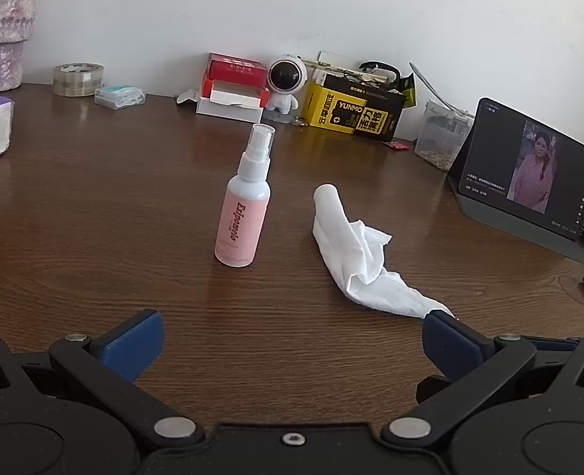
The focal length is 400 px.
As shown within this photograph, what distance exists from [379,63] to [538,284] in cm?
54.2

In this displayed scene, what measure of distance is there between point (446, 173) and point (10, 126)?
72.1cm

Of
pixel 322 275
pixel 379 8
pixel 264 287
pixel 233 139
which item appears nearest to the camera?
pixel 264 287

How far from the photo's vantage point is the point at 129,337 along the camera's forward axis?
10.9 cm

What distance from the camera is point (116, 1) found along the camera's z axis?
57.7 cm

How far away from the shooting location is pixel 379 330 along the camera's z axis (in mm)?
293

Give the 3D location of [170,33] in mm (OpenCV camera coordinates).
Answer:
(-224, -370, 639)

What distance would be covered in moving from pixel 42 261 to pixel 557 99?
1.221 meters

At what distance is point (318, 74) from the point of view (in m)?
0.709

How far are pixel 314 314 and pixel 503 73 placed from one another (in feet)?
2.876

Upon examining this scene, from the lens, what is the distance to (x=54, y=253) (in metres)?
0.263

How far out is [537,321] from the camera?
35.6cm

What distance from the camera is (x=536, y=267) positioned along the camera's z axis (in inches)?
18.55

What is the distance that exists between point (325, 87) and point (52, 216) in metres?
0.551

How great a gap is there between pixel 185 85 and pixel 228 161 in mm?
306

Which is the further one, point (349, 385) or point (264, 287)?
point (264, 287)

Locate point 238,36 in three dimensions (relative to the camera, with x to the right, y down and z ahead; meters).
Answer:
(-0.101, -0.374, 0.677)

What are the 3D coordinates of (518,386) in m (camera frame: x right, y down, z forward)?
(0.050, 0.034, 0.075)

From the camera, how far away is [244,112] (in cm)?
64.6

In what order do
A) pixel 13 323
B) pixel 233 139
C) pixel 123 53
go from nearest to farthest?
pixel 13 323
pixel 233 139
pixel 123 53

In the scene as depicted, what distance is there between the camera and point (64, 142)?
423 millimetres

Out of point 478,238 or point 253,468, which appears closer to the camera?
point 253,468
